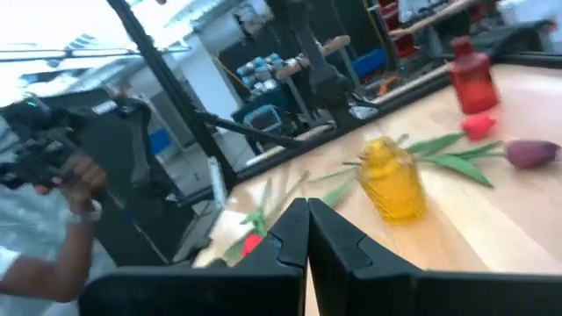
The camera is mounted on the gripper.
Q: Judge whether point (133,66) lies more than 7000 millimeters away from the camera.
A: no
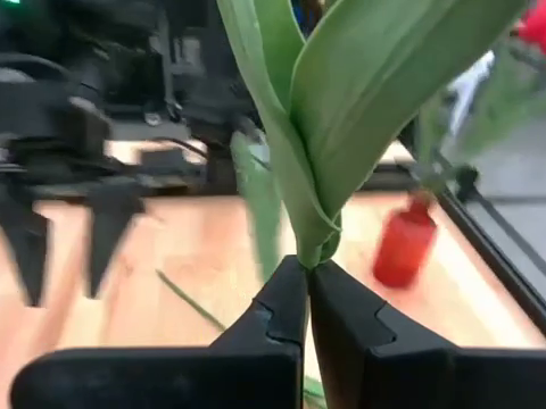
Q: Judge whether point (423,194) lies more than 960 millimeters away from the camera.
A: no
